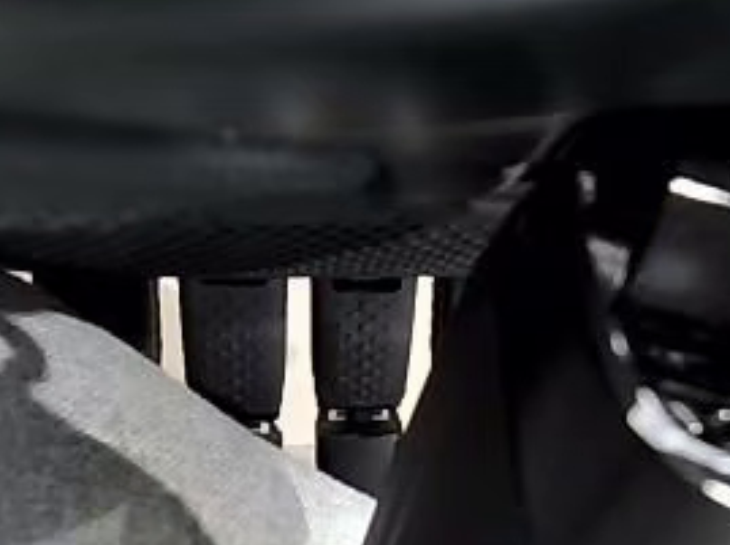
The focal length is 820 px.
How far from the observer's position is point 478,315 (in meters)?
0.073

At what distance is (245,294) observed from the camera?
0.412 ft

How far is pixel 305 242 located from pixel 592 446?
40mm

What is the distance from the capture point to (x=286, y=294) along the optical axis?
132 mm

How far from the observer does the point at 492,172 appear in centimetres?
7.3

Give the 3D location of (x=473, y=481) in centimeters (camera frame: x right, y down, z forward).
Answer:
(0.9, 1.8, 6.8)

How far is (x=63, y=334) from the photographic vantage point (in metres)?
0.100

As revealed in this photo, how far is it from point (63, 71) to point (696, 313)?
52 millimetres

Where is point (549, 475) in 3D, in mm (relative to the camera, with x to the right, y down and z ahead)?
(14, 15, 60)

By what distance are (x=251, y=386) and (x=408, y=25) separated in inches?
3.73

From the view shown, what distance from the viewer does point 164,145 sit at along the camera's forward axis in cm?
6.5

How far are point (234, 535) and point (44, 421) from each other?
27 millimetres

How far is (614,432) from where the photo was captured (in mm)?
56

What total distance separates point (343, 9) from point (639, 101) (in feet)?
0.072

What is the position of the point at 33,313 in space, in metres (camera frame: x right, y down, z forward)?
(-0.040, 0.005, 0.097)

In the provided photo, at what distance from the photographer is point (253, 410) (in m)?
0.140

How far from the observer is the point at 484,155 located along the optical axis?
0.070m

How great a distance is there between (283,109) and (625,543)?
0.126 ft
